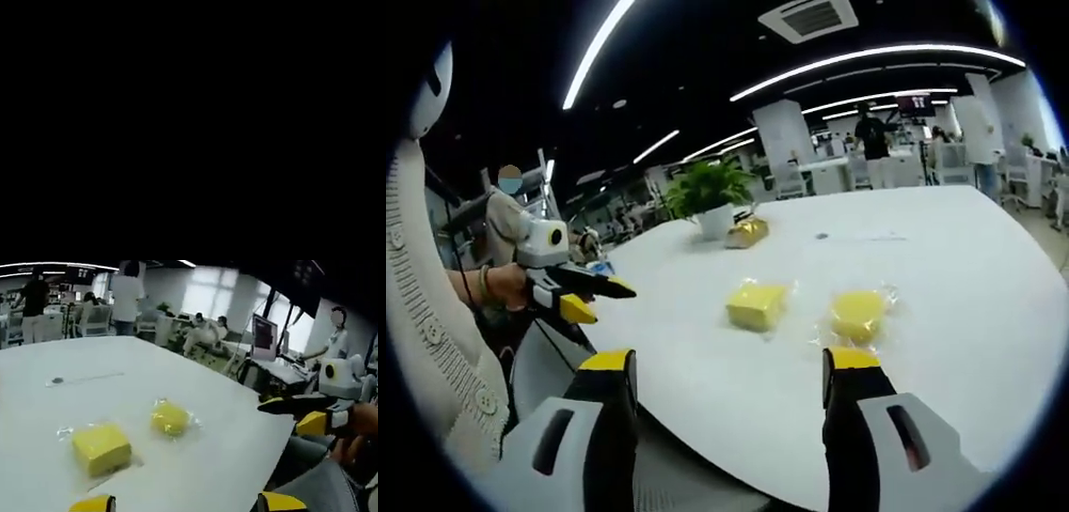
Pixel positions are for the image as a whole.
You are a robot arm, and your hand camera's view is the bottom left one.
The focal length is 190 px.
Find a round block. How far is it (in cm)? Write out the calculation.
Location: (170, 418)
Opposite edges: (153, 410), (187, 429)
Size in the image = sqrt((187 - 153)**2 + (429 - 410)**2) = 39 px
Real size ~ 8.7 cm
Distance from the camera = focal length * real size / size in the image = 190 * 8.7 / 39 = 42.4 cm
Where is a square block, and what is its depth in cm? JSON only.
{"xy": [102, 447], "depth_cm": 27.6}
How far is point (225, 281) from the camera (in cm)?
441.3
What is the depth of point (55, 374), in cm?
51.9
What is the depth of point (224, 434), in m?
0.472
